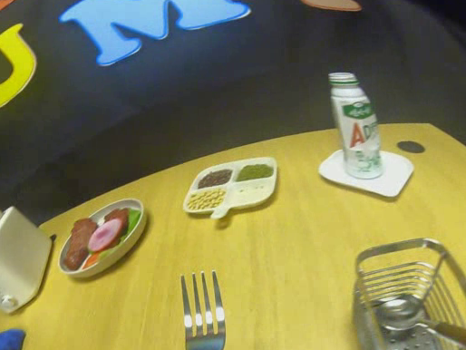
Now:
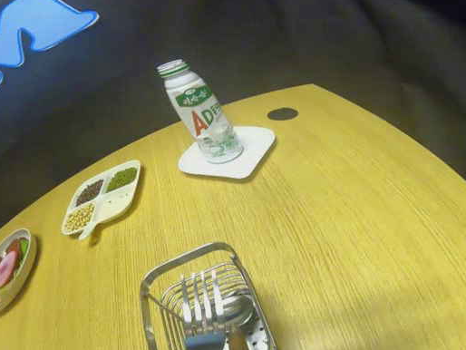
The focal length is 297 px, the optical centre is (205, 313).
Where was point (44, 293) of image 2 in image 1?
[153, 266]
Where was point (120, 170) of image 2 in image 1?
[250, 164]
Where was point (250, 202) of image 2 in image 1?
[397, 219]
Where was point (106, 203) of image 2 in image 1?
[237, 191]
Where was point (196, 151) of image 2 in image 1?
[338, 162]
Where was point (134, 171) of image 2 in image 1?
[269, 168]
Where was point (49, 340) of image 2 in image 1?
[154, 315]
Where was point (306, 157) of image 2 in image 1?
[442, 190]
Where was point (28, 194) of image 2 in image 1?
[136, 170]
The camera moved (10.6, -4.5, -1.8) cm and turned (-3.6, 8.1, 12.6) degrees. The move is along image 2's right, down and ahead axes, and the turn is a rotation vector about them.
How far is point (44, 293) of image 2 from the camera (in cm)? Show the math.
In image 1: (153, 266)
Lens distortion: too large to triangulate
Depth ≈ 44.0 cm
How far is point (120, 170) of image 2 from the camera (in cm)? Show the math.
In image 1: (250, 164)
Lens distortion: too large to triangulate
Depth ≈ 49.1 cm
